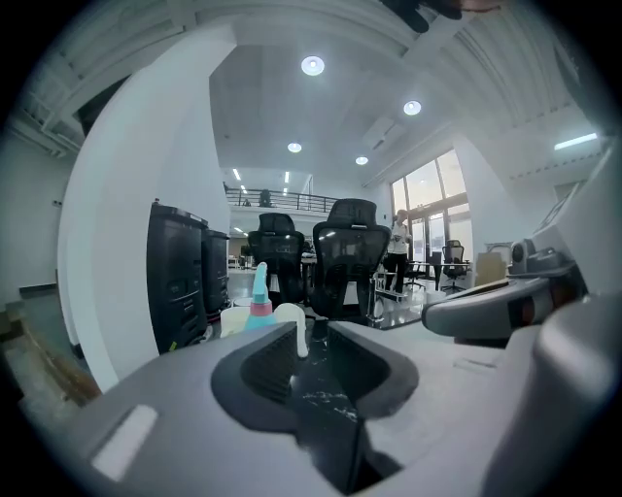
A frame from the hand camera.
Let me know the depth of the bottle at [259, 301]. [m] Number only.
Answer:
0.19
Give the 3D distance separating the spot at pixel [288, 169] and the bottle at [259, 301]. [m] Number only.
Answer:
6.92
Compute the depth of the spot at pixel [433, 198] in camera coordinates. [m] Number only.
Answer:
4.12
